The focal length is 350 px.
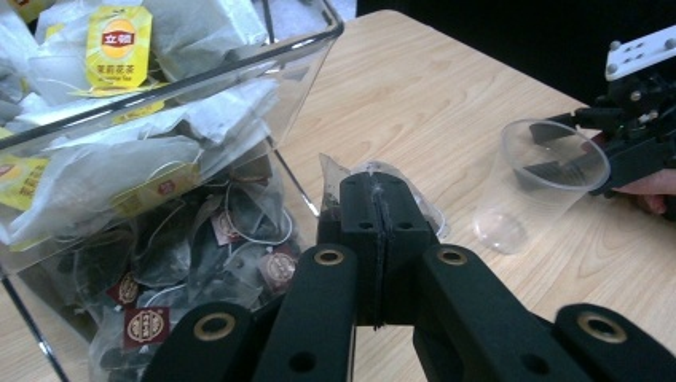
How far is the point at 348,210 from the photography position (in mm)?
92

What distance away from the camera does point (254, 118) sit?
0.451 feet

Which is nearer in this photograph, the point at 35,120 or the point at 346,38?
the point at 35,120

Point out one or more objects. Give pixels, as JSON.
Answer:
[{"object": "clear plastic cup", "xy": [538, 180]}, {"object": "single clear-wrapped tea bag", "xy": [332, 182]}]

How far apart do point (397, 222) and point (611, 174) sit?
0.909ft

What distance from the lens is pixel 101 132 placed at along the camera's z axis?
3.89 inches

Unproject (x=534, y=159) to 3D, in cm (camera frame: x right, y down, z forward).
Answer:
(15.3, -2.5, 26.8)

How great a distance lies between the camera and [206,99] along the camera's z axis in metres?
0.124

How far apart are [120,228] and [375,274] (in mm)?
150

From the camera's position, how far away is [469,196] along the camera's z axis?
329mm

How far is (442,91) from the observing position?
0.444 m

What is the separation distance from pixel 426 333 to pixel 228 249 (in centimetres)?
14.1

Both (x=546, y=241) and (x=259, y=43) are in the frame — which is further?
(x=546, y=241)

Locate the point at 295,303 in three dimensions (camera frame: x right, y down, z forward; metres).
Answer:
(-0.007, 0.020, 0.061)

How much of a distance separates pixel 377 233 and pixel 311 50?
0.194ft

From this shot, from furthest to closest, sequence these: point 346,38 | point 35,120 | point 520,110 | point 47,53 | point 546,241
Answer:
1. point 346,38
2. point 520,110
3. point 546,241
4. point 47,53
5. point 35,120

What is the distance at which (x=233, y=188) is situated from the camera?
199 millimetres

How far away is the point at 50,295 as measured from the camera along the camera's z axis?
0.557 ft
